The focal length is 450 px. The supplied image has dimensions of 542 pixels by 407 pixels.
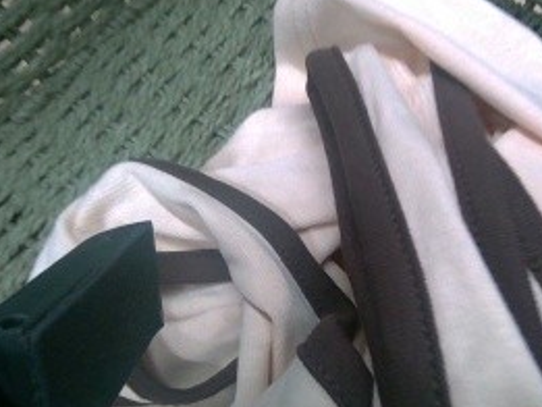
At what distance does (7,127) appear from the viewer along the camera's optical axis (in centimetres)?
17.7

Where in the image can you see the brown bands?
[387, 260]

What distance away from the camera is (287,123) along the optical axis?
136 millimetres

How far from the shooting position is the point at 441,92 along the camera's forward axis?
11.0 cm

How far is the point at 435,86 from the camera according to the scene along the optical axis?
11.3 cm

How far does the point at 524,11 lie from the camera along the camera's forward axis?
0.17 meters

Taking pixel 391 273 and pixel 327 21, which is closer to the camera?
pixel 391 273

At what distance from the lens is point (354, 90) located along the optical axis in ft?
0.30

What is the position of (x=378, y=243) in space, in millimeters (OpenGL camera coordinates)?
(17, -6, -70)

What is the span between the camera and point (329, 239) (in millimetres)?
118

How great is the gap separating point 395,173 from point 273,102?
0.315 feet

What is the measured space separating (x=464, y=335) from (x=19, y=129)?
0.17 m

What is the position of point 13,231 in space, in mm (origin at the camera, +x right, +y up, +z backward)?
(-85, -9, -162)

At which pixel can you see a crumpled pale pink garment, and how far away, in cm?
(513, 104), 10.5 cm

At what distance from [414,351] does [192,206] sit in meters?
0.07

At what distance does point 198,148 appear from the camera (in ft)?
0.55

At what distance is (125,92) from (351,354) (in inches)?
5.62

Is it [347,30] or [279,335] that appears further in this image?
[347,30]

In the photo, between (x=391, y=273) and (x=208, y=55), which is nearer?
(x=391, y=273)
